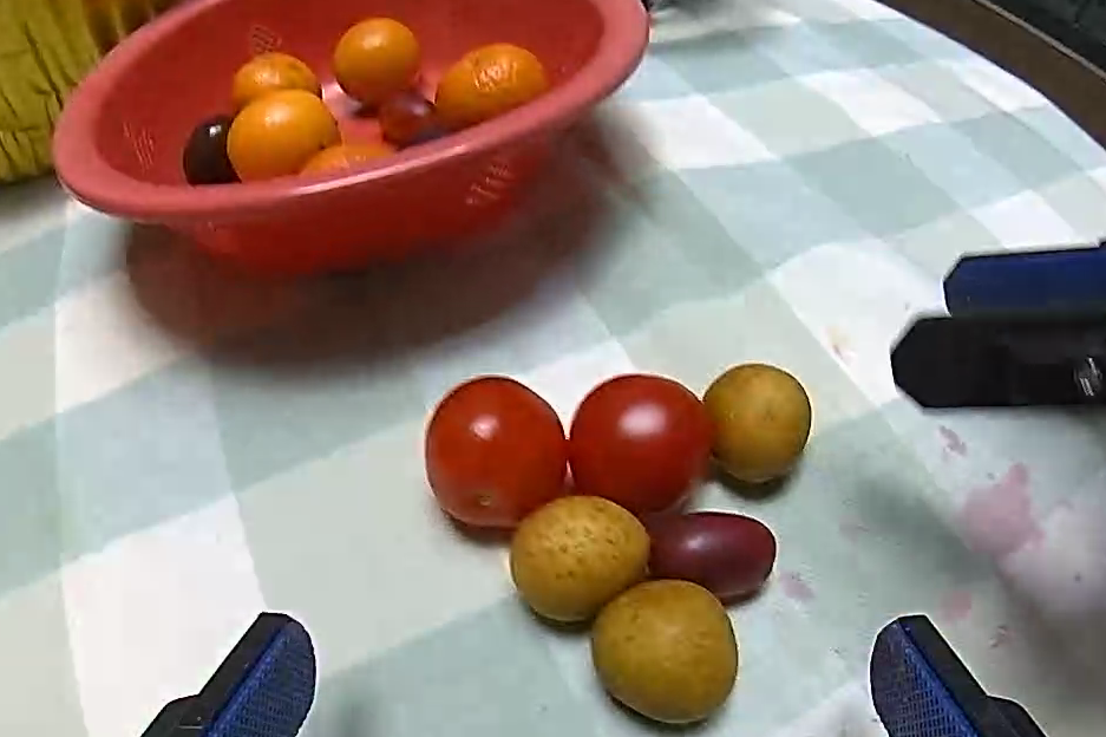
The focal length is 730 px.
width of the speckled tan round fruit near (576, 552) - 0.026 m.
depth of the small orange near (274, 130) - 0.203 m.
